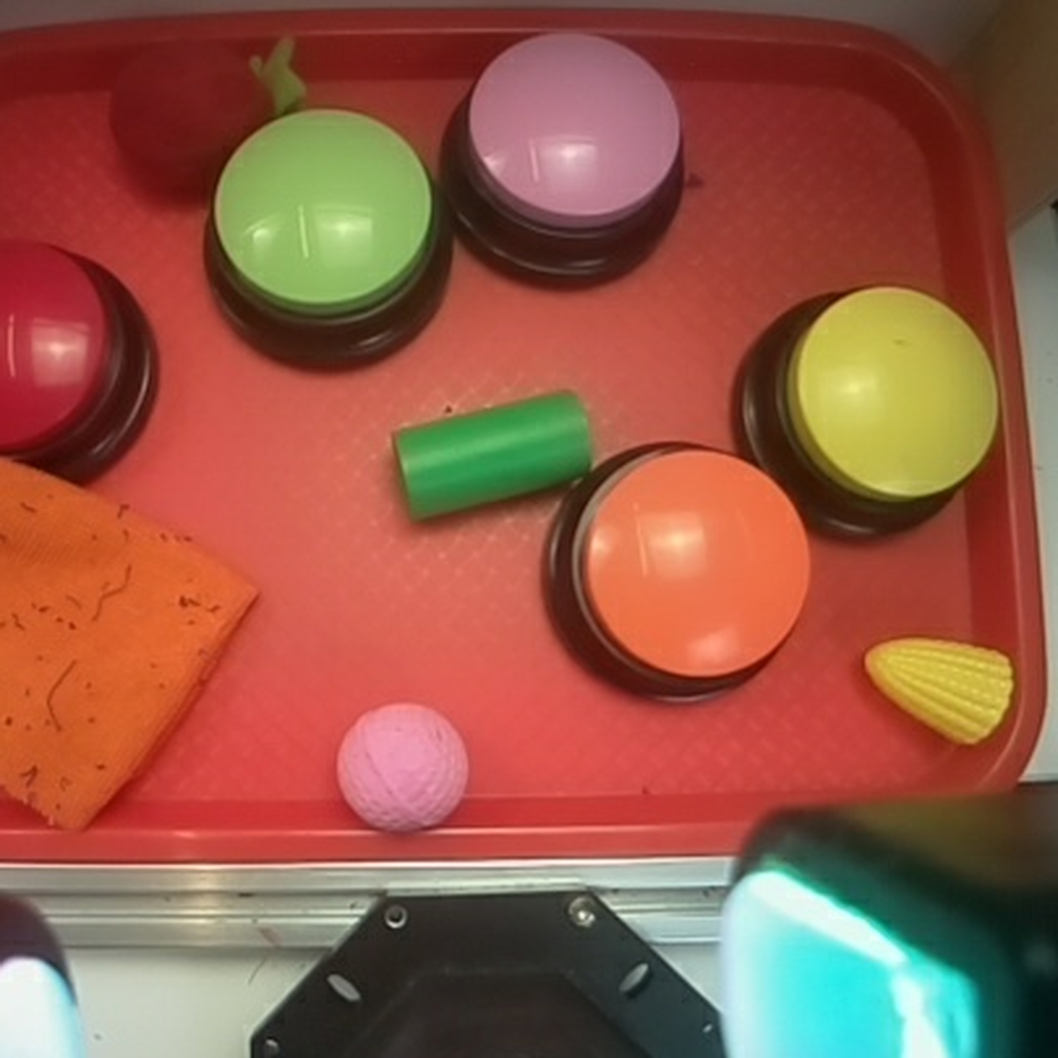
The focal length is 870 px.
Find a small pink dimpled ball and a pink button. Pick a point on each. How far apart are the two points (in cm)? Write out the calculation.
Small pink dimpled ball: pixel (403, 764), depth: about 25.2 cm
Pink button: pixel (570, 131), depth: about 27.0 cm
Difference across the image: about 20.6 cm
Depth difference = 27.0 - 25.2 = 1.8 cm
Distance = sqrt(difference across the image^2 + depth difference^2) = sqrt(20.6^2 + 1.8^2) = 20.7 cm
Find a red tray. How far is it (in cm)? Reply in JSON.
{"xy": [737, 262], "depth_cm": 29.9}
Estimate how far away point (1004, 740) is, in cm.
28.2
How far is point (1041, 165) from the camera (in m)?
0.28
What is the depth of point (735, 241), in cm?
30.0
